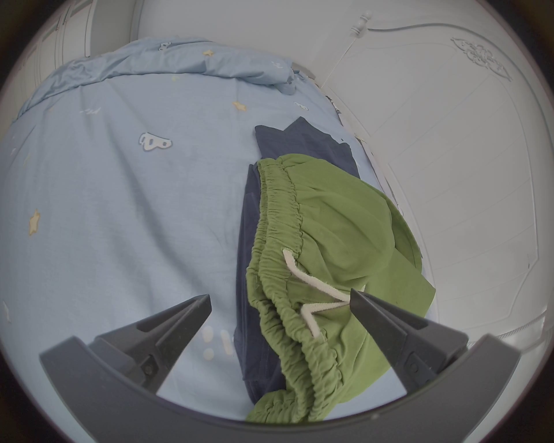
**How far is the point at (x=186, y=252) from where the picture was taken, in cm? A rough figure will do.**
13 cm

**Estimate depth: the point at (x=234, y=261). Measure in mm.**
149 mm

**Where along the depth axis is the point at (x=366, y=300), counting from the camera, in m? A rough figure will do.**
0.07 m

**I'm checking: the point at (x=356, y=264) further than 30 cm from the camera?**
no

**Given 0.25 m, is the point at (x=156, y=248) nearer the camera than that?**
yes

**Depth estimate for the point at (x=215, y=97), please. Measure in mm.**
253 mm

